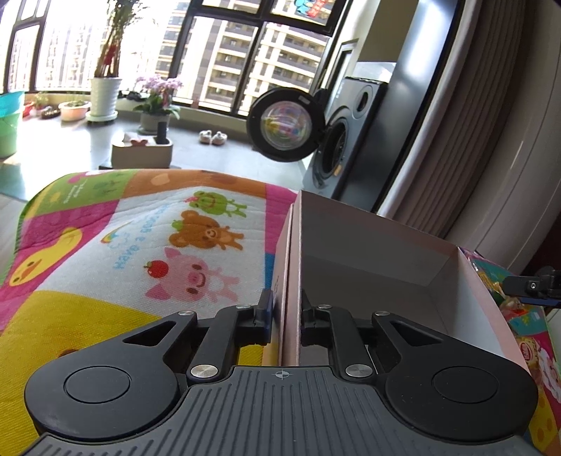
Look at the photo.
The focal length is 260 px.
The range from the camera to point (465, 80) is 1.8 feet.
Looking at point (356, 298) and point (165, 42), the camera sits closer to point (356, 298).
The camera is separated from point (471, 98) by 1.9 feet.
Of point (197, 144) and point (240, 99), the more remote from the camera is point (240, 99).
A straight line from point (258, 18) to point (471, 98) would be 6.6 feet long.
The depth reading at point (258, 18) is 5.7 feet.
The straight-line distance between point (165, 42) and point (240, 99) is 3.2 feet.
